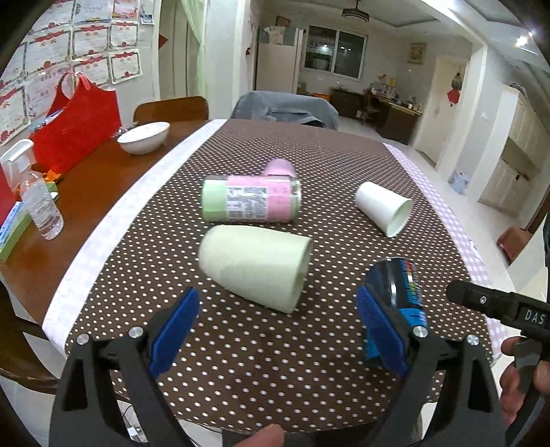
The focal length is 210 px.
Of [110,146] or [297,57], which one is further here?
[297,57]

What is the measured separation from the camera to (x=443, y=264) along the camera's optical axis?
11.04 inches

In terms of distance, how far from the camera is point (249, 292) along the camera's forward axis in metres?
0.187

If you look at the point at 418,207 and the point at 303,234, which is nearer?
the point at 303,234

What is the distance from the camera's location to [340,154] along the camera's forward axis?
1.778 feet

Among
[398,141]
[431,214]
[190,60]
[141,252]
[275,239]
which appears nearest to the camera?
[275,239]

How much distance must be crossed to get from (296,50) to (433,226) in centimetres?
374.3

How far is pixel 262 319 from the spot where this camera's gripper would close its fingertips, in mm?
99

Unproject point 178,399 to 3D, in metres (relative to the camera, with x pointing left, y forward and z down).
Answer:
(0.091, 0.132, 0.157)

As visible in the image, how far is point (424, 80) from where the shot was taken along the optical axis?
97.15 inches

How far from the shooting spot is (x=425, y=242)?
1.043ft

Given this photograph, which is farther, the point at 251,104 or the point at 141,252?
the point at 251,104

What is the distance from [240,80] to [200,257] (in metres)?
2.422

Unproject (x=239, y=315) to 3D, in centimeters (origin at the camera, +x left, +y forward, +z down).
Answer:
(3.9, 20.8, 9.0)

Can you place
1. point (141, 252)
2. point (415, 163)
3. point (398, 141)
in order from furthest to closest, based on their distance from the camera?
point (398, 141) → point (415, 163) → point (141, 252)

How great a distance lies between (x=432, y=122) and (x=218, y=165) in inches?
166.00

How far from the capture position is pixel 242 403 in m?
0.141

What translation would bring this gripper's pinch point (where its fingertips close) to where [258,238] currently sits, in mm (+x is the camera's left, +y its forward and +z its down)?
(16, 64, -27)

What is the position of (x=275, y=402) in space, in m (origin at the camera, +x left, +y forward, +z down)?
(0.001, 0.145, 0.156)

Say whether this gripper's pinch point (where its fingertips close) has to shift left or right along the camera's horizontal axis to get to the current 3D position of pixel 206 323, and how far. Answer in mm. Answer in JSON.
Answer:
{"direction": "left", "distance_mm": 73}

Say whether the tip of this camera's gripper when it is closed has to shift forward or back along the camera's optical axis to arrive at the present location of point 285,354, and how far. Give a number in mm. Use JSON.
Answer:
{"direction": "forward", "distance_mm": 51}

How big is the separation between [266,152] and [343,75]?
16.067 ft

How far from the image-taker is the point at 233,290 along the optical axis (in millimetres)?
198

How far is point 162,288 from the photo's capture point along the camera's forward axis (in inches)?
8.61

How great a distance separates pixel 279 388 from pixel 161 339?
0.468 ft

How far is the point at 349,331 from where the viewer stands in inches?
8.01

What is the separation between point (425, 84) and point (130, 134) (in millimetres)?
4498
